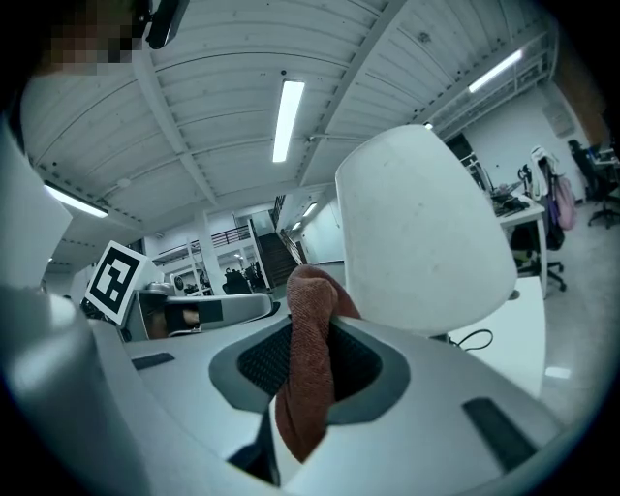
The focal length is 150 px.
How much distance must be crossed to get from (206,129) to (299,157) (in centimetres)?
177.6

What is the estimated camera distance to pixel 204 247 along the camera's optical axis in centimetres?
265.2

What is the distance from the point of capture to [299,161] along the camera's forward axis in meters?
2.82

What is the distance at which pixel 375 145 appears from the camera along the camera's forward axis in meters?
0.12

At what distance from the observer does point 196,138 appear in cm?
137.6

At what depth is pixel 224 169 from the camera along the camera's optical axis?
7.293 feet

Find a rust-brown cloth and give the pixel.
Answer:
(313, 299)

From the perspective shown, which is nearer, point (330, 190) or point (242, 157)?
point (242, 157)

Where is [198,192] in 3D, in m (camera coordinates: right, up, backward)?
(-2.315, 1.070, -2.463)

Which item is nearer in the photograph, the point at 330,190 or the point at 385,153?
the point at 385,153

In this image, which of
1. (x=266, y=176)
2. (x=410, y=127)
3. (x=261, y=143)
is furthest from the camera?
(x=266, y=176)

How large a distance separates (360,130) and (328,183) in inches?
69.09

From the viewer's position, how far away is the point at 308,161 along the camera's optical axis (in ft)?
8.85

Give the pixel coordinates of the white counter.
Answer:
[527,324]

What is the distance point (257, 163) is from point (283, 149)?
945 millimetres

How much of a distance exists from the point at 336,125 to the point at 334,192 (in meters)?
2.19

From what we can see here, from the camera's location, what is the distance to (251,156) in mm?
2208

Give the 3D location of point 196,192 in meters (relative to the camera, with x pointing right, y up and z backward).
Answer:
(-2.344, 1.065, -2.437)

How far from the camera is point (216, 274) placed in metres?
2.61

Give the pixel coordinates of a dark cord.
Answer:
(476, 339)
